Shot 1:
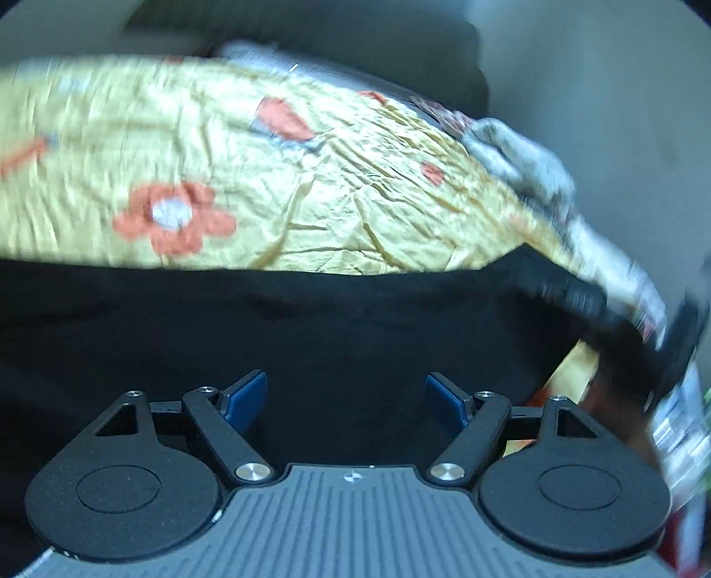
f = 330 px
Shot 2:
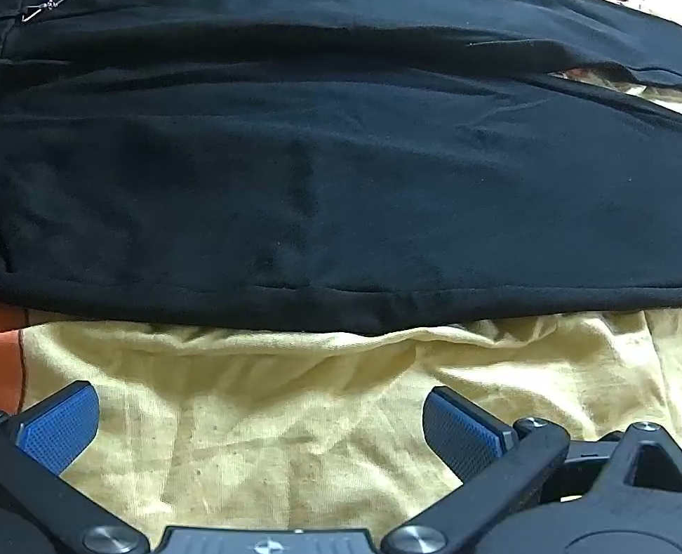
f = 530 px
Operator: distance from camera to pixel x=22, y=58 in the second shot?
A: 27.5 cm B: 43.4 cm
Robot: A
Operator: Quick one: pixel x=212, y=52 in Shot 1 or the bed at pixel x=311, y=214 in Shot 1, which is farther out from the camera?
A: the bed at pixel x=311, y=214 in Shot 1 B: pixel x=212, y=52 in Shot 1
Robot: B
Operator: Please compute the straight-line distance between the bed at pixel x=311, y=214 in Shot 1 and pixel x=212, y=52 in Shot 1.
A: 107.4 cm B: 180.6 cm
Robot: A
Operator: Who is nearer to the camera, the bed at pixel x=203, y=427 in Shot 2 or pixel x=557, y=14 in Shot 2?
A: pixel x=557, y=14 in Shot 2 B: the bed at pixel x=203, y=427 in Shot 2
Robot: B
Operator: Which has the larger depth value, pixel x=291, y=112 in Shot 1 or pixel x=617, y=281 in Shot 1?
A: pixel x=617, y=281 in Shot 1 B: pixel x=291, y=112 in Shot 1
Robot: A
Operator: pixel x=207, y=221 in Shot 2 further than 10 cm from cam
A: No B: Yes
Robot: B
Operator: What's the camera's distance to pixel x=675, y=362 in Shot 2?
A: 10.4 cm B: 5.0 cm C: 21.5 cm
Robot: C
